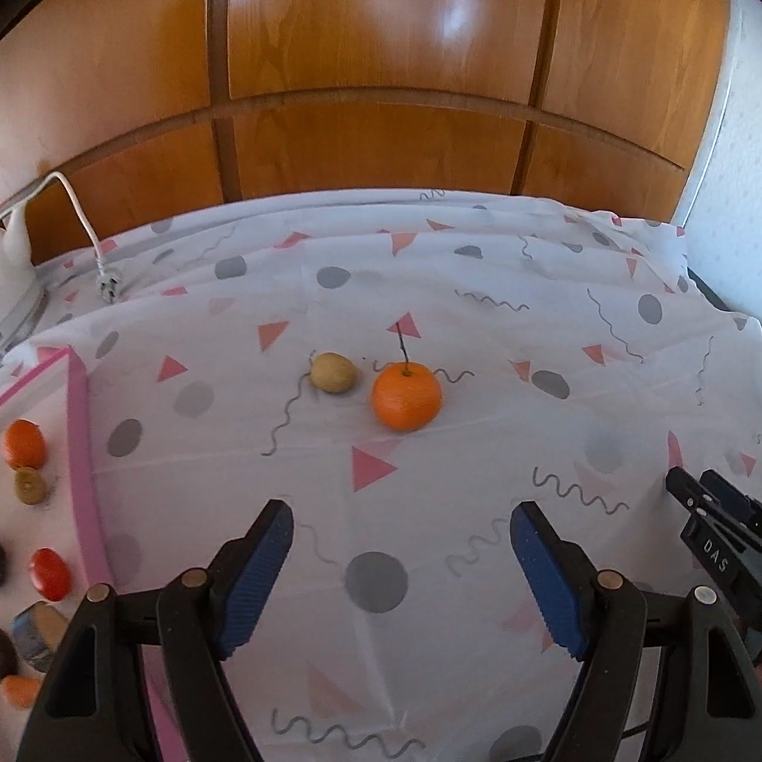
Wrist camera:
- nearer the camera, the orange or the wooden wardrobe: The orange.
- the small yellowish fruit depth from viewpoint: 22 cm.
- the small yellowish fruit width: 3 cm.
